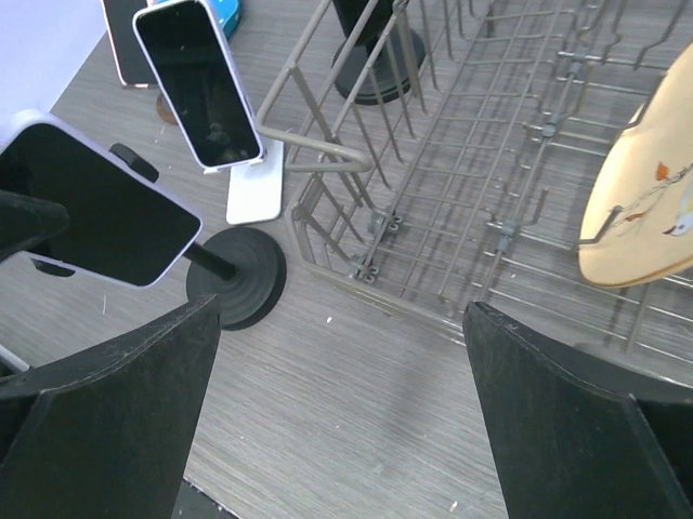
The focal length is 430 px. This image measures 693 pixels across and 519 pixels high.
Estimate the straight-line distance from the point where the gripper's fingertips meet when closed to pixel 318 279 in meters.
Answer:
0.278

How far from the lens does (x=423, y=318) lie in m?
0.234

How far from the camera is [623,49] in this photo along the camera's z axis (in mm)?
413

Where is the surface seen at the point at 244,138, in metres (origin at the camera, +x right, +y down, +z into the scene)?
(-0.103, -0.119, 0.419)

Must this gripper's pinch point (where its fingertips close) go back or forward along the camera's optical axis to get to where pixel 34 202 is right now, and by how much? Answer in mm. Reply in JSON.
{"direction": "forward", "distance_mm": 50}

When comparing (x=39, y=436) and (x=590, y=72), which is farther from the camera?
(x=590, y=72)

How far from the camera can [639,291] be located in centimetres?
34.2

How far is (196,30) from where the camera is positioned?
1.190 feet

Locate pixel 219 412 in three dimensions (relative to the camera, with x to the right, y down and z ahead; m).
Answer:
(-0.124, 0.148, 0.407)

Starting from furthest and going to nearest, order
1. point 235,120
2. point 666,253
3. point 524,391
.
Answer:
1. point 235,120
2. point 666,253
3. point 524,391

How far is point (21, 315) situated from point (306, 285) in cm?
38.4

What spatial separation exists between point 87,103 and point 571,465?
2.512 ft

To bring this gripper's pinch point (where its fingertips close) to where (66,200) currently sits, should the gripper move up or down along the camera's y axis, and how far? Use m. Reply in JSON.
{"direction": "up", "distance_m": 0.051}

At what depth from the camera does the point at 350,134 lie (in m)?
0.479

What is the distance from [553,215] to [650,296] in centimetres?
10.0

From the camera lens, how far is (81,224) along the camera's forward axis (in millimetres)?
253

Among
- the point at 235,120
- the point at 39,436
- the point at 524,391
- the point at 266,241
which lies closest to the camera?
the point at 39,436

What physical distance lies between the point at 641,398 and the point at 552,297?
1.061 feet

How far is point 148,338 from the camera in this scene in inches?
3.99

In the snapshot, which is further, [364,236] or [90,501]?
[364,236]

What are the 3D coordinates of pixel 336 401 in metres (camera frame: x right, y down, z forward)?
(-0.011, 0.128, 0.380)

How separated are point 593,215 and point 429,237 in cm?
14.0

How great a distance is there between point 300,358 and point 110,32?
1.456 ft

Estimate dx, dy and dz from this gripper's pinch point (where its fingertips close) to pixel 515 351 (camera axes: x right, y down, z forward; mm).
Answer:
(44, 5, -47)

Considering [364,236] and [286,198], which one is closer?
[364,236]

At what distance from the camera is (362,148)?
46.7 cm

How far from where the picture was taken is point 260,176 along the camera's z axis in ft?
1.586
